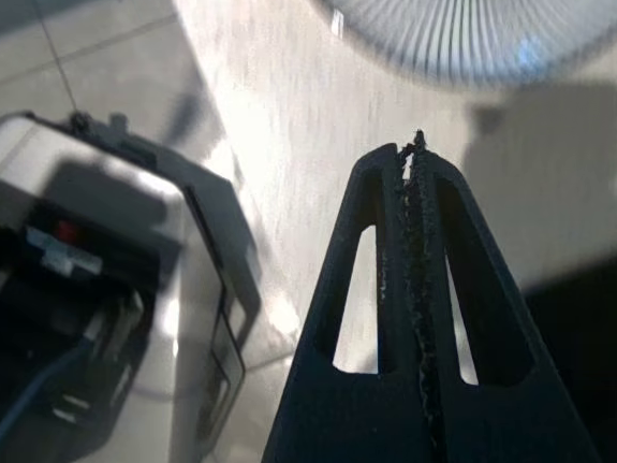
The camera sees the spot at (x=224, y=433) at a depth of 45.8 inches.
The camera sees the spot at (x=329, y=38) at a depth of 12.8 inches.
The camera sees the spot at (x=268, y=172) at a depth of 13.1 inches.
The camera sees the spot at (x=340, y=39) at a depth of 12.8 inches.
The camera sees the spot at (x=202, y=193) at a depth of 44.2 inches.
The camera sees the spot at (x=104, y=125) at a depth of 44.1 inches.
